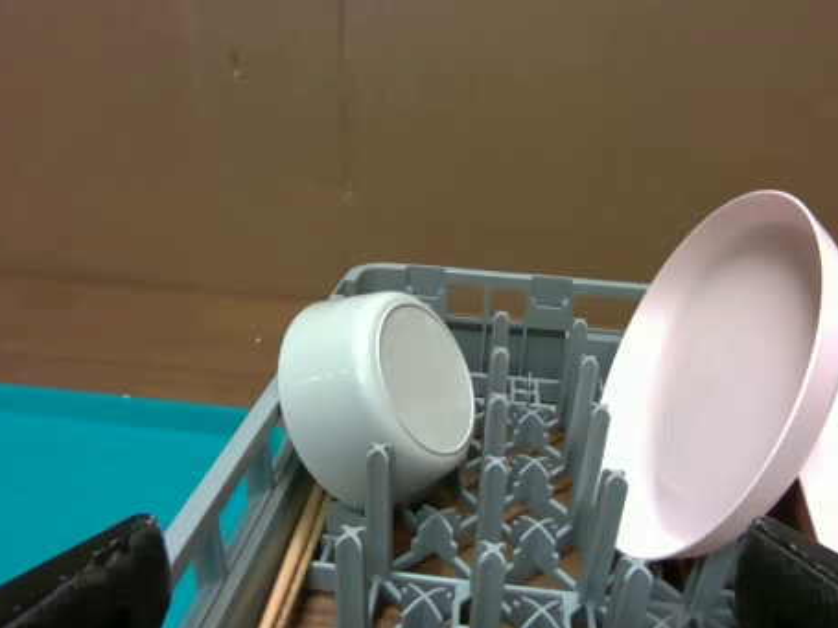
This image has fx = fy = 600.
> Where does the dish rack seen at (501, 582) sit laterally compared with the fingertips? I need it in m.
About 0.018 metres to the right, I think.
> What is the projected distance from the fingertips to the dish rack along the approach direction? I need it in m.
Looks like 0.079 metres.
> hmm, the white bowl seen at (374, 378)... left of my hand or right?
Pretty sure it's left.
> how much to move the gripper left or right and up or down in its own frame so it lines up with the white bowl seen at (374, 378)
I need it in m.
It's 0.035 metres to the left and 0.061 metres down in the gripper's frame.
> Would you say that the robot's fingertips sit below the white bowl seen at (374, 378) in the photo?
Yes.
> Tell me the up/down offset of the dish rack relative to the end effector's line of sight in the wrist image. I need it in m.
0.094 metres down in the wrist view.
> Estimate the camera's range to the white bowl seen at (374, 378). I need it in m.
Estimated at 0.270 metres.
